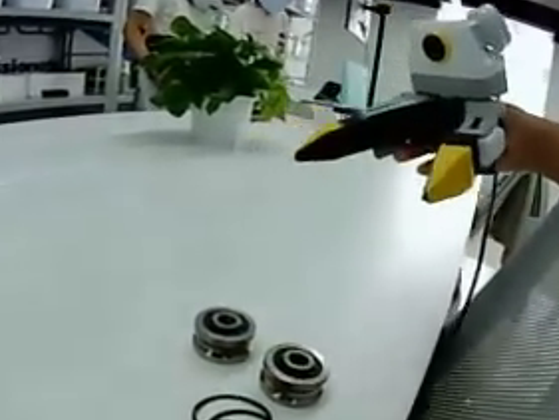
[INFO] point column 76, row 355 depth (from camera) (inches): 9.2
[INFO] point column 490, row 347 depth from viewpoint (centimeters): 28.4
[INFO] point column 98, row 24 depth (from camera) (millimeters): 2491
